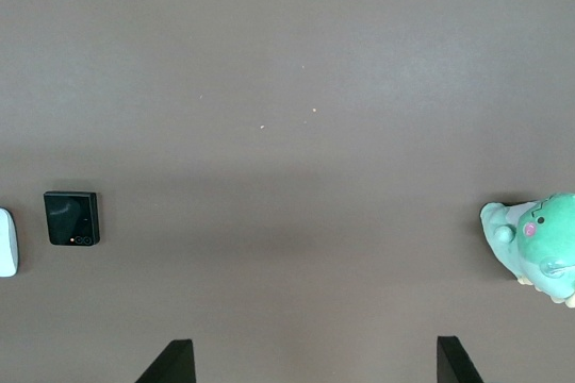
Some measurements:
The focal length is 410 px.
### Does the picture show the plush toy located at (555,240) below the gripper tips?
No.

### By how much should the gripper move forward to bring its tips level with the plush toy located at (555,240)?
Estimated 293 mm.

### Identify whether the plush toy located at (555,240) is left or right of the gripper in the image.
The answer is right.

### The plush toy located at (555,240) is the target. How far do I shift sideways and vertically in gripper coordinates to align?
It's 252 mm right and 26 mm down in the gripper's frame.

